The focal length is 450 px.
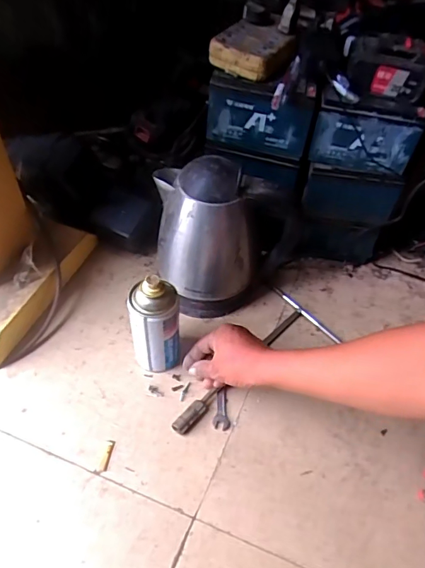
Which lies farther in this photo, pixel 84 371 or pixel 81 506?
pixel 84 371

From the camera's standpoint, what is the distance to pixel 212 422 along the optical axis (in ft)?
2.069

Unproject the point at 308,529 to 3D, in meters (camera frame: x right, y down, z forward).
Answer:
(0.121, 0.310, 0.549)

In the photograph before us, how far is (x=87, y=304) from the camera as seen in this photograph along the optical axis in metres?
0.750

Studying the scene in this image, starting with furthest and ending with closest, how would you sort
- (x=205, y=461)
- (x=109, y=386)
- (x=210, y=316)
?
(x=210, y=316) > (x=109, y=386) > (x=205, y=461)

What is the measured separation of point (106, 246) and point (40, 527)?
0.449 meters

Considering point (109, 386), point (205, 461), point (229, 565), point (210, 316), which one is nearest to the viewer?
point (229, 565)

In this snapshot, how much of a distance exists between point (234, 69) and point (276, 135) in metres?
0.109

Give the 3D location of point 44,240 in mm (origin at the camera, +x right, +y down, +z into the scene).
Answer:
(-262, -67, 735)

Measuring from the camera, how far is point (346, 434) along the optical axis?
631 mm

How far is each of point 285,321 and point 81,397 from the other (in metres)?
0.336

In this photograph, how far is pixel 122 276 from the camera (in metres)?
0.793

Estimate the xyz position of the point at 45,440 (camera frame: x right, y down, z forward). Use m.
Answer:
(-0.220, 0.207, 0.609)

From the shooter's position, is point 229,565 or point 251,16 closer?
point 229,565

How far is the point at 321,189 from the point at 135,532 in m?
0.562

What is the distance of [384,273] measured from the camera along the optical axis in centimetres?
83.8

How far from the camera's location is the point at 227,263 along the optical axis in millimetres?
669

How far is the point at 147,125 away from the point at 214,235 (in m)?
0.305

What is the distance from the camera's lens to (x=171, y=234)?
0.653 meters

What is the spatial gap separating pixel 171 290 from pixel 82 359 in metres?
0.203

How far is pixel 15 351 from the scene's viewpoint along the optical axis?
687mm

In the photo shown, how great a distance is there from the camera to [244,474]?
0.589 m

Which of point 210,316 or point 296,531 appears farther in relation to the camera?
point 210,316
